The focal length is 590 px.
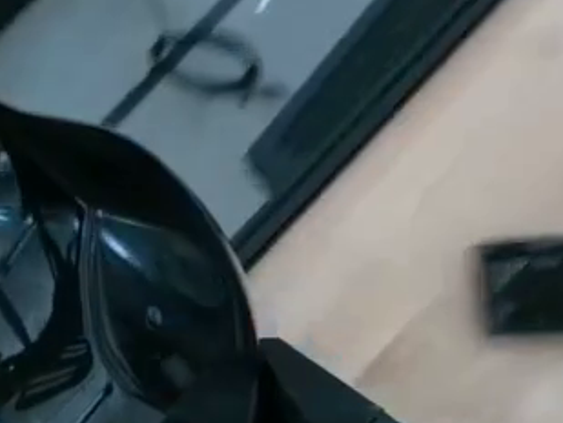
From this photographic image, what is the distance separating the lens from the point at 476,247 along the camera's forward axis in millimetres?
410

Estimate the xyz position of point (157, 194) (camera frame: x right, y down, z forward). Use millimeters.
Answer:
(-25, -3, 117)

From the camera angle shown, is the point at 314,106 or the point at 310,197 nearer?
the point at 310,197

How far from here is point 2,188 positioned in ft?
0.413

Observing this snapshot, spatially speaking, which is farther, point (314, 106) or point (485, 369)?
point (314, 106)

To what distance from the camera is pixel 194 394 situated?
79 millimetres

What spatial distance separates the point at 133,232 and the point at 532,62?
42.3 cm

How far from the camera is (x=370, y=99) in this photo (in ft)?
1.534

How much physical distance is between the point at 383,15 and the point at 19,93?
1.503m

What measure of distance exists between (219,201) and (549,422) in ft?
3.997

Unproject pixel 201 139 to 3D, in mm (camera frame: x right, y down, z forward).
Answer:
(-225, -196, 1630)

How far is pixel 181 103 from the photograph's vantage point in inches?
67.60

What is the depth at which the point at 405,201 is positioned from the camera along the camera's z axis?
44.0 centimetres

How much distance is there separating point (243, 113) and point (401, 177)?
1222 millimetres

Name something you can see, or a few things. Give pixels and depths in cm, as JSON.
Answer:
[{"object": "glossy black mini shaped plate", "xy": [84, 327], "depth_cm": 12.0}]

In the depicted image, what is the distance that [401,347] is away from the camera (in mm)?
389

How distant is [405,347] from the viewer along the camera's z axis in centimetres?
38.9

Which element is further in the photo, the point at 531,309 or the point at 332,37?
the point at 332,37
